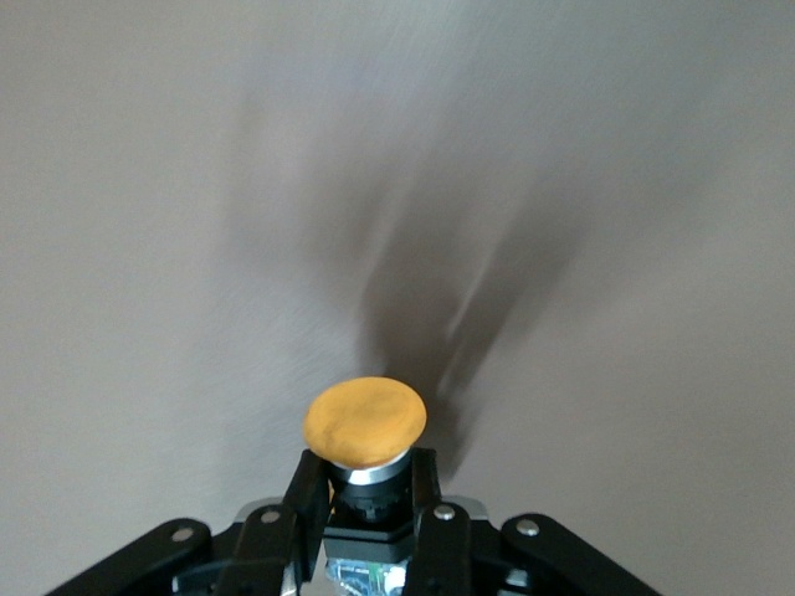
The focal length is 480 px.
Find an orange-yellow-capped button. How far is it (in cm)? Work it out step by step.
Position in the image: (363, 421)
Edge pixels: (304, 423), (425, 423)
Apparent span = 425 - 304 = 121 px
True span: about 3.7 cm
Distance from the camera = focal length * true span / apparent span = 480 * 3.7 / 121 = 14.7 cm
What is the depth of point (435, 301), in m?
0.181
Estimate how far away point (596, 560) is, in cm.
9.7
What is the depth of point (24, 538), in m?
0.235
